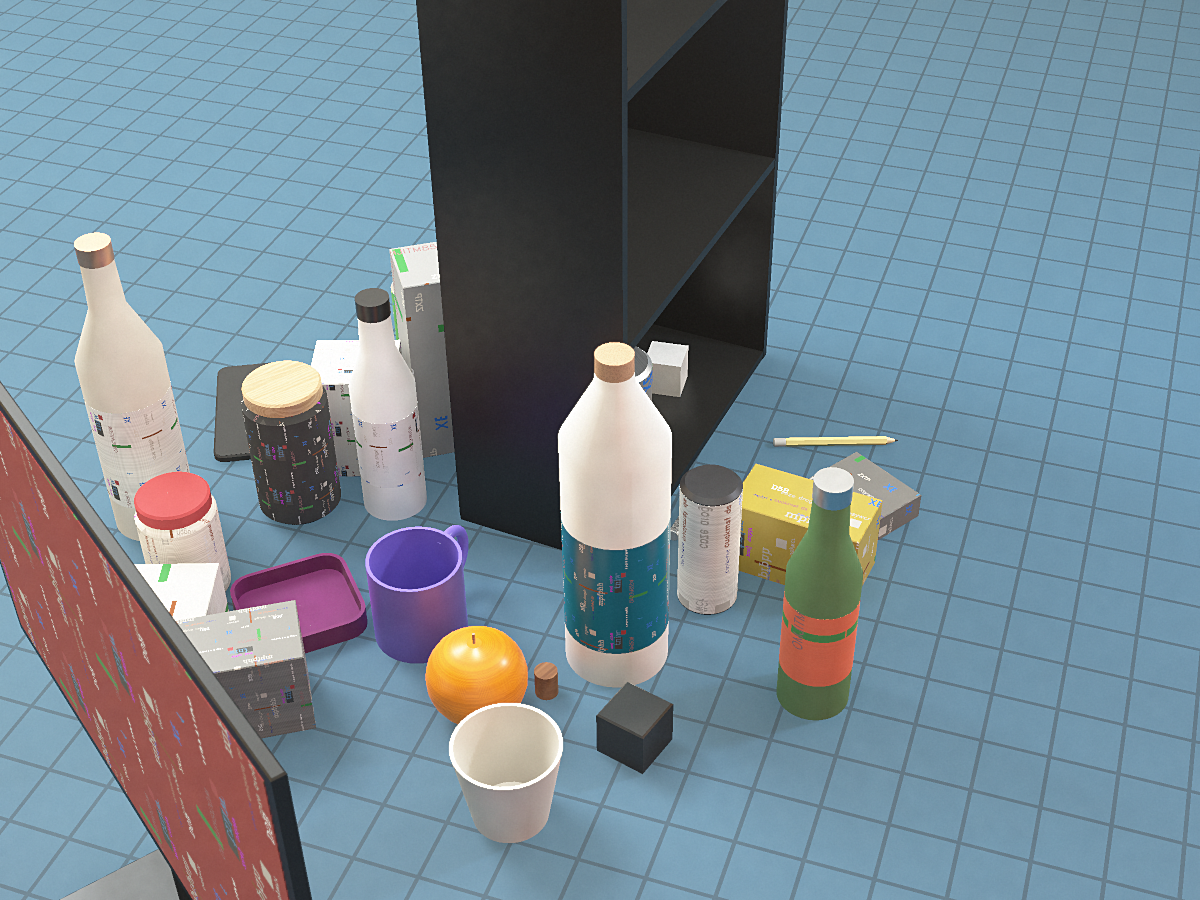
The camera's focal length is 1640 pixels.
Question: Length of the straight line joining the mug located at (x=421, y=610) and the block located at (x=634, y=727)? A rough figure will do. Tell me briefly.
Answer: roughly 21 cm

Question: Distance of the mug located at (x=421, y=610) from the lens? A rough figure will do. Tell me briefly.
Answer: That's 136 cm.

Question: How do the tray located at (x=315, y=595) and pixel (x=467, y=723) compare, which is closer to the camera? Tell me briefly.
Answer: Pixel (x=467, y=723) is closer to the camera.

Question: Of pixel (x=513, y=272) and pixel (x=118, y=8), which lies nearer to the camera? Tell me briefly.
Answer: That would be pixel (x=513, y=272).

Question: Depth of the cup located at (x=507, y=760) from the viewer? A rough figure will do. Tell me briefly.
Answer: The depth is 128 cm.

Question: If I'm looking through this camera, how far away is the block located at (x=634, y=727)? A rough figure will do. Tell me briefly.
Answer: It's roughly 128 cm from the lens.

